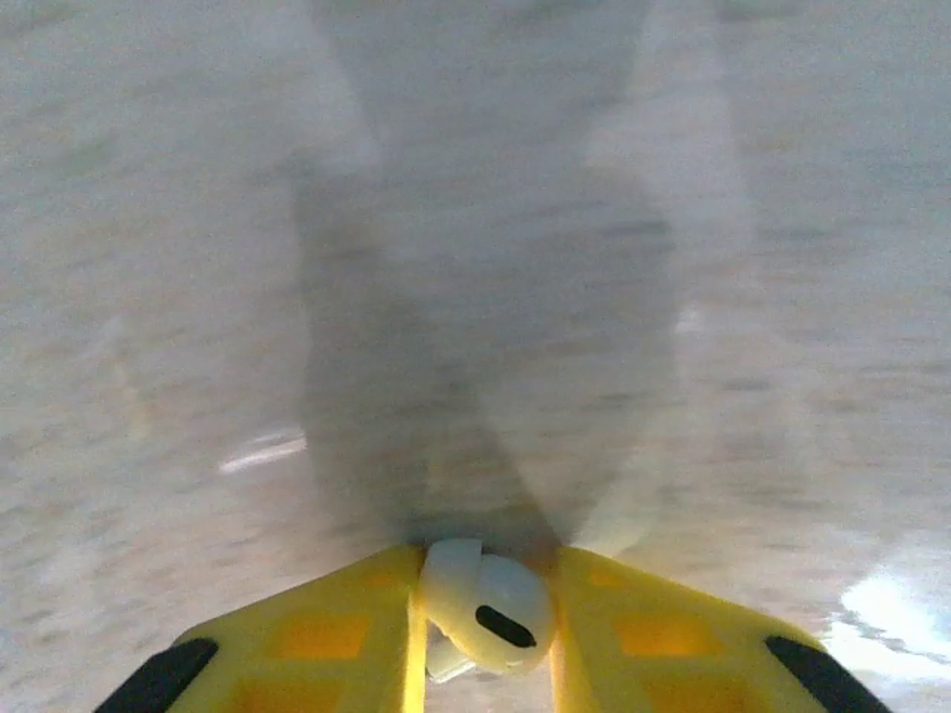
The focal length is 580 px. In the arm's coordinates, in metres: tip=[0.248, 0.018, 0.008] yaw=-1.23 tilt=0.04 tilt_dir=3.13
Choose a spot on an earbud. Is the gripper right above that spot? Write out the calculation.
Earbud: at (483, 606)
Spot straight below the gripper: (486, 578)
Error right in the picture ≈ 0.000 m
Error up in the picture ≈ 0.008 m, ignoring height (the point only appears below the landing spot because of the viewpoint)
Picture right, in the arm's axes = (cos(yaw), sin(yaw)) = (cos(-1.23), sin(-1.23)) = (0.334, -0.942)
Picture up, in the arm's axes = (-sin(yaw), cos(yaw)) = (0.942, 0.334)
Move = error right * picture right + error up * picture up = 0.000 * (0.334, -0.942) + 0.008 * (0.942, 0.334) = (0.008, 0.003) m
Target = tip + move = (0.248, 0.018) + (0.008, 0.003) = (0.256, 0.021) m
Distance to move = sqrt(0.008^2 + 0.003^2) = 0.009 m
Lined up (within 0.02 m)? 0.009 < 0.02, so yes
